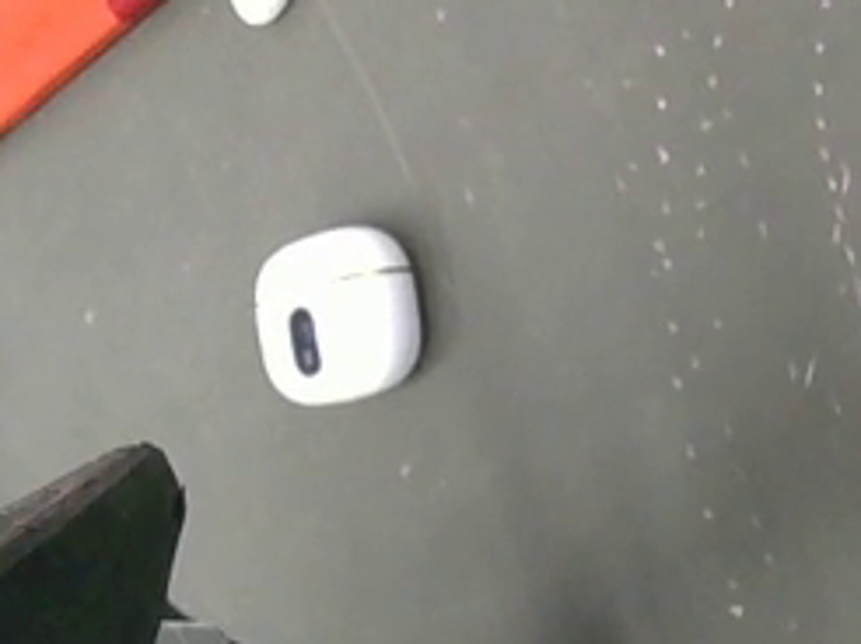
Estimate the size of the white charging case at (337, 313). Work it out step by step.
True size ≈ 4.6 cm
Opposite edges: (337, 229), (337, 404)
Apparent size = 404 - 229 = 175 px
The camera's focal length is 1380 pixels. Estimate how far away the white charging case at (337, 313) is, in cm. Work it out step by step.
Distance = focal length * true size / apparent size = 1380 * 4.6 / 175 = 36.3 cm
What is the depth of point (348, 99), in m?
0.381
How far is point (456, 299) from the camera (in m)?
0.357
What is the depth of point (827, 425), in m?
0.286
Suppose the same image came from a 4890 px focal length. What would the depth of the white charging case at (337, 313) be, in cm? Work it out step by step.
Distance = focal length * true size / apparent size = 4890 * 4.6 / 175 = 128.5 cm
